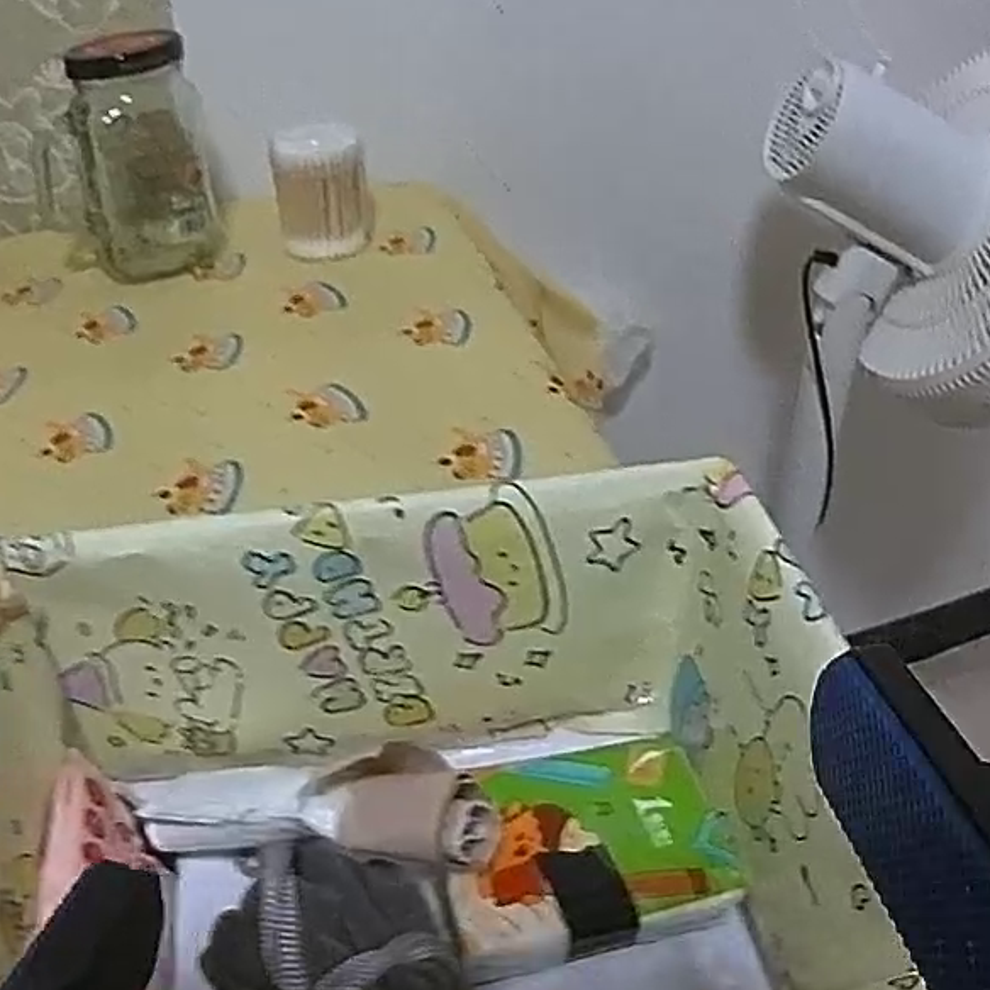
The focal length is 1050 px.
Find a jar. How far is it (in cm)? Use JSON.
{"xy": [146, 172], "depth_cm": 58.6}
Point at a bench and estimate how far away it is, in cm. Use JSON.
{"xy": [134, 417], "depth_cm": 47.9}
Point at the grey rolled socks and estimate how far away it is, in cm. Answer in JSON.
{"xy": [346, 968], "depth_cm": 19.5}
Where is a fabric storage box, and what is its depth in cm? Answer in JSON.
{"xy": [406, 553], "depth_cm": 24.9}
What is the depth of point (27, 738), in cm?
23.2
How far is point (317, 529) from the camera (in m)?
0.245
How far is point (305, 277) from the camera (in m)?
0.606
